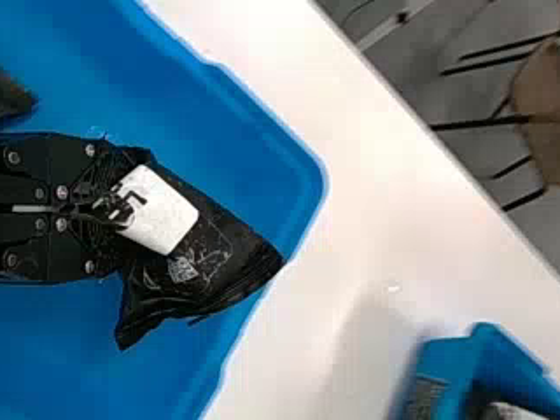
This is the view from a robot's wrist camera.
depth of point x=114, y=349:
26.5 cm
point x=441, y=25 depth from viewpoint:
179.2 cm
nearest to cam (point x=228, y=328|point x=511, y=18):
Point x=228, y=328
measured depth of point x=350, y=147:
40.4 cm
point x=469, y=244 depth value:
48.8 cm
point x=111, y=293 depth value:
26.9 cm
